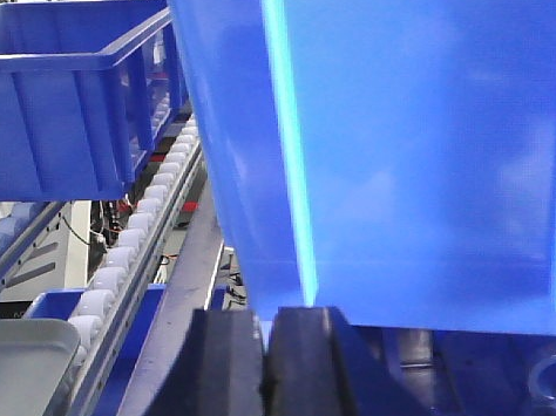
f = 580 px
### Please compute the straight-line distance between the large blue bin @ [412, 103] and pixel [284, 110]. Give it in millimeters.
approx. 39 mm

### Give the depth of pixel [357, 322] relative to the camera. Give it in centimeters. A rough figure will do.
approx. 21 cm

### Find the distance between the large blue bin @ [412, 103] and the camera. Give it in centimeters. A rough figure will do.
approx. 18 cm

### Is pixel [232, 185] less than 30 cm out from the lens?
yes

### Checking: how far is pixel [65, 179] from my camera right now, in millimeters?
approx. 626 mm

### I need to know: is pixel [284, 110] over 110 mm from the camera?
yes

